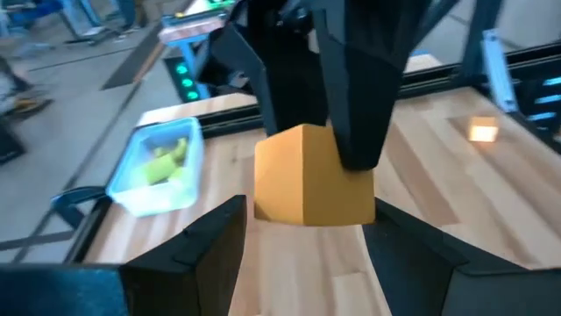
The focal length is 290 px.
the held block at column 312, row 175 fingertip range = 29 mm
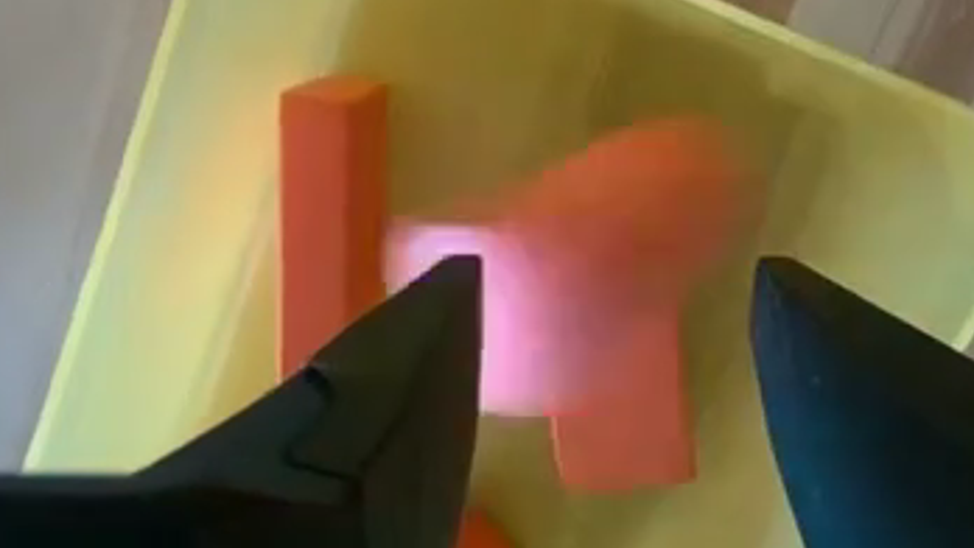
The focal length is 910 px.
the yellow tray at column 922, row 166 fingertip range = 112 mm
